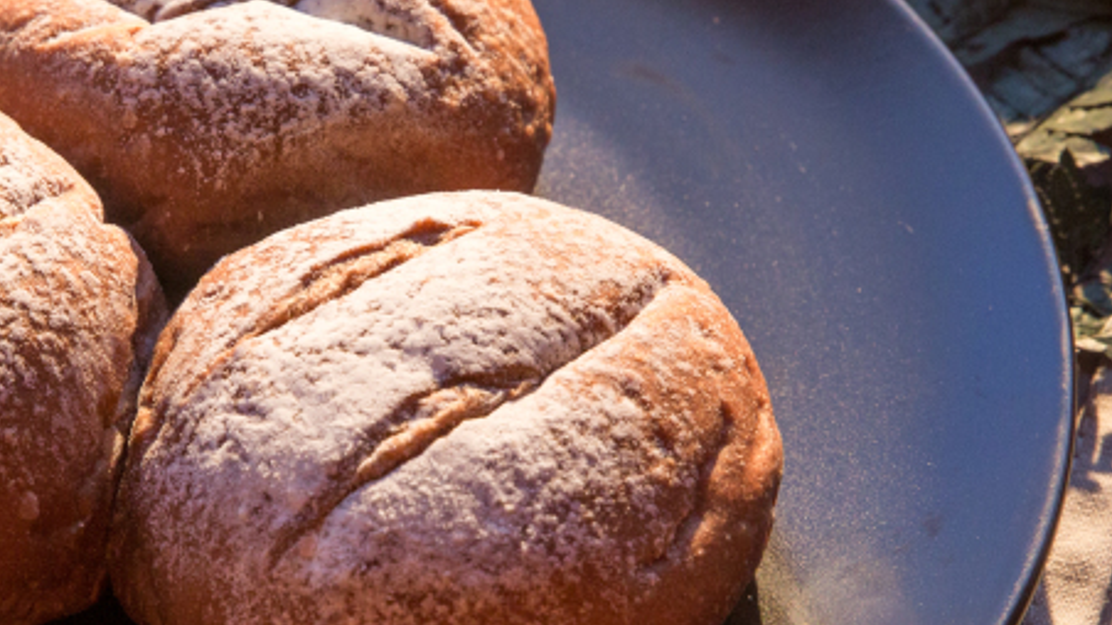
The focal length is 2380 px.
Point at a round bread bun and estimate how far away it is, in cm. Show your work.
Pixel: (446, 476)
Edge pixels: (119, 525), (773, 424)
Span in the image = √((773 − 119)² + (525 − 424)²) = 662 px
True span ≈ 8.6 cm
Distance = focal length × true span / span in the image = 2380 × 8.6 / 662 = 30.9 cm
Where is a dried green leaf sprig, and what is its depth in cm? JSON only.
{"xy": [1096, 92], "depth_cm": 40.5}
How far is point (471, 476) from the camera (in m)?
0.304
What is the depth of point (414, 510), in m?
0.302
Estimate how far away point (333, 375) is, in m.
0.312
